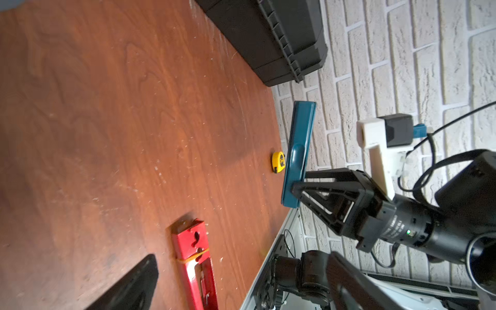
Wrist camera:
* **wrist-cam end effector alignment to the black toolbox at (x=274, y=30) (cm; positive means left and up):** -6, +15
* **the yellow tape measure left-right offset from the gripper axis (cm; positive means left):** -10
* **end effector approach distance the black toolbox (cm):** 36
